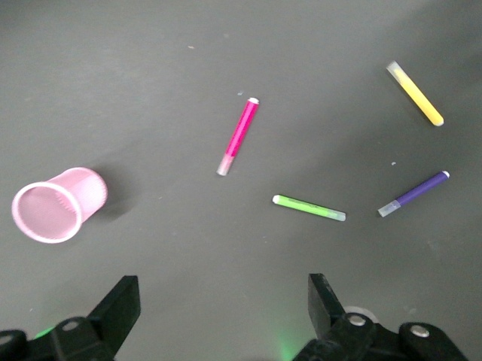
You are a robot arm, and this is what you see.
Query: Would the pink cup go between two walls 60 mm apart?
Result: no
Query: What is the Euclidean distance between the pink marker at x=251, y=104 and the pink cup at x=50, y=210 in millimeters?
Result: approx 361 mm
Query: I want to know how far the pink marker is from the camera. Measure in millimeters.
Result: Its depth is about 458 mm.
